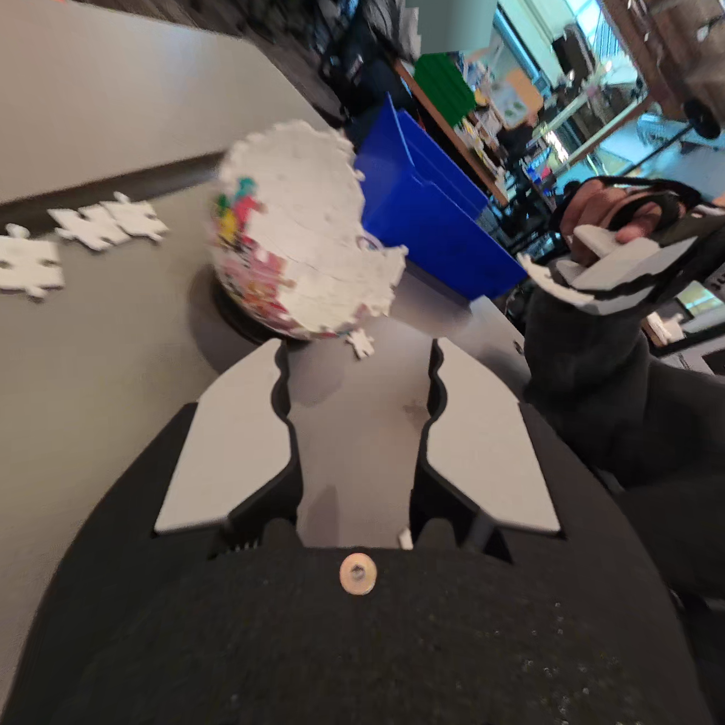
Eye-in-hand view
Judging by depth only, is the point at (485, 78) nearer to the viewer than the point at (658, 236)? no
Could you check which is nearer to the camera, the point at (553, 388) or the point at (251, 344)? the point at (251, 344)
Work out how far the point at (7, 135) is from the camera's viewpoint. 7.1 inches
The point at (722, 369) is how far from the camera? 24.7 inches
